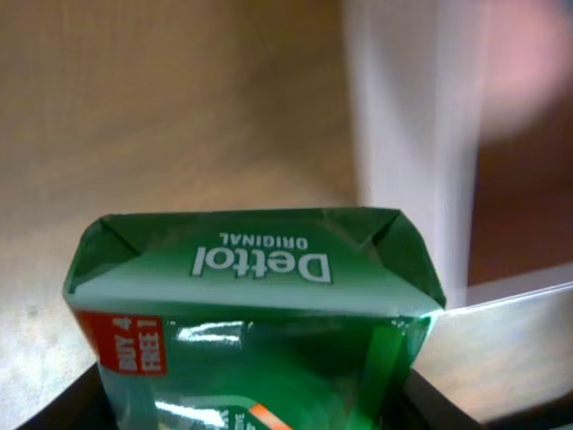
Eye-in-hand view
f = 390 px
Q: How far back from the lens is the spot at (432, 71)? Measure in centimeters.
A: about 23.5 cm
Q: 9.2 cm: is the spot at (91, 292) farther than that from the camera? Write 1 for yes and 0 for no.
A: 0
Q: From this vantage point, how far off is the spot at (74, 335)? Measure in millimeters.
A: about 254 mm
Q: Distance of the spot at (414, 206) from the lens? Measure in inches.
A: about 10.6 in
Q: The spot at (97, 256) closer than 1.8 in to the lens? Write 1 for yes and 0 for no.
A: 0
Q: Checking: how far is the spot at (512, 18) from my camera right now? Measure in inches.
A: about 9.2 in
